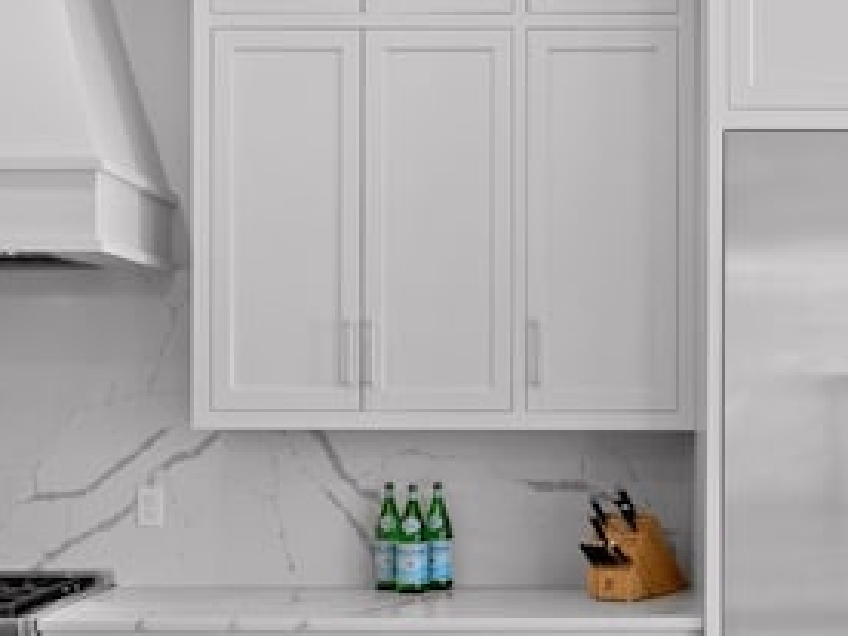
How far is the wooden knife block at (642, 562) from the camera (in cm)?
398.2
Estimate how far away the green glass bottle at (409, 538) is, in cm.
410.5
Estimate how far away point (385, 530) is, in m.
4.191
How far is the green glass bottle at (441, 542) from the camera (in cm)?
418.4
